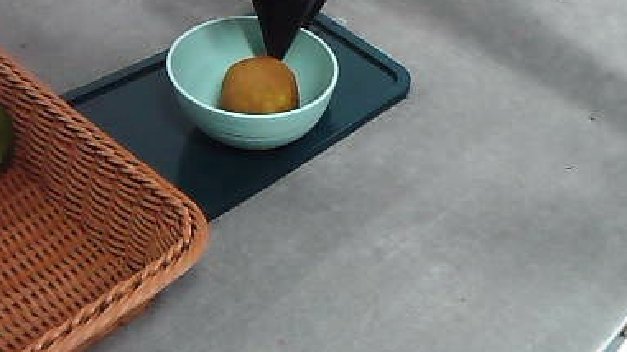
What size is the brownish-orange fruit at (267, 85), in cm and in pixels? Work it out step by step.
Physical size ≈ 5.3 cm
Edges: (222, 85), (297, 85)
Apparent size = 297 − 222 = 75 px
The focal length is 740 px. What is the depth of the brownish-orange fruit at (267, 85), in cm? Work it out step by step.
Depth = focal length × physical size / apparent size = 740 × 5.3 / 75 = 52.3 cm
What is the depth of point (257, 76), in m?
0.54
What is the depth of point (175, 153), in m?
0.55
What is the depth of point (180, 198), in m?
0.43
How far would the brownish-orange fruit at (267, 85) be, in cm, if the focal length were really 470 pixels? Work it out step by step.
Depth = focal length × physical size / apparent size = 470 × 5.3 / 75 = 33.2 cm
